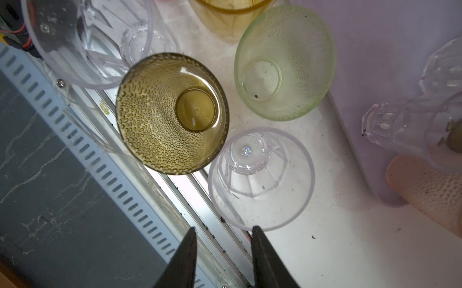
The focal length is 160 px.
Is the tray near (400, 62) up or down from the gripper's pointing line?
Up
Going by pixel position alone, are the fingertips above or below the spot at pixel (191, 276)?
Above
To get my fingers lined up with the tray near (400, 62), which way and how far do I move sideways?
Right: 20.2 centimetres
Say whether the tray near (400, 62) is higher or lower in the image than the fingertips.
Higher
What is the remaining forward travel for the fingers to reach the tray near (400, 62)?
14.5 centimetres
